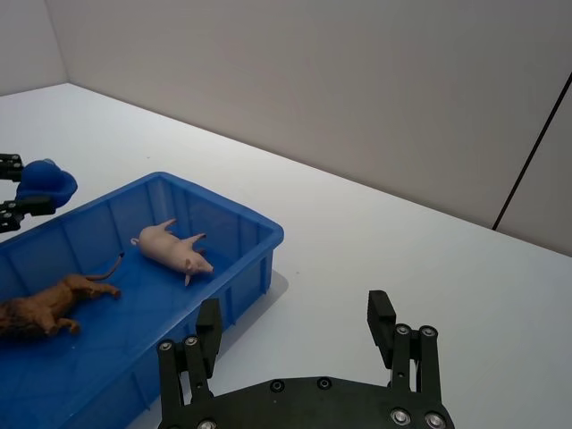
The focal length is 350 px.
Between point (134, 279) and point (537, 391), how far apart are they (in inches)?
14.70

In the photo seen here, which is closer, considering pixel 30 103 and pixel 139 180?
pixel 139 180

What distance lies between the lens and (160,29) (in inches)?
24.58

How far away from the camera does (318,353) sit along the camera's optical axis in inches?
11.90

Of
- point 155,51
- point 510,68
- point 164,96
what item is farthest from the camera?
point 164,96

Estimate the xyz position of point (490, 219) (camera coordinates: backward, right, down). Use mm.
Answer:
(-463, 272, 6)

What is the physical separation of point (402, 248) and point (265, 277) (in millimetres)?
182

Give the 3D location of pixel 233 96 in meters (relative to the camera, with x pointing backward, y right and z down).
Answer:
(-0.606, -0.087, -0.205)

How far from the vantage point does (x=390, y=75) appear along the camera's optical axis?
1.474 feet

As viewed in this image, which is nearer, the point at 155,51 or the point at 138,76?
the point at 155,51

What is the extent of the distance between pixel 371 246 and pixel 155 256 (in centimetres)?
24.5

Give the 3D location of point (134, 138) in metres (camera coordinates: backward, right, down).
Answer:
(-0.624, -0.267, -0.135)

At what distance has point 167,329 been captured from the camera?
23.5 cm

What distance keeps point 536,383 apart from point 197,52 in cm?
63.5

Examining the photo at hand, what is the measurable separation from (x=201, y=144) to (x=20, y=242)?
37.0 centimetres

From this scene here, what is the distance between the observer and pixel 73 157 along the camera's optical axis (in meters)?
0.56

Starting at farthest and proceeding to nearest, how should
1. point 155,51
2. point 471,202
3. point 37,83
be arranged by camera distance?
point 37,83, point 155,51, point 471,202

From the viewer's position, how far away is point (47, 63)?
2.633 feet

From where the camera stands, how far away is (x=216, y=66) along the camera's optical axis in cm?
59.6

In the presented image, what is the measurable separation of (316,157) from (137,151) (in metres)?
0.30

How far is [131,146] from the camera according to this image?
0.60m

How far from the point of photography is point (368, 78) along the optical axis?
1.530ft

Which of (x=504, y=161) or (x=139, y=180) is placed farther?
(x=504, y=161)
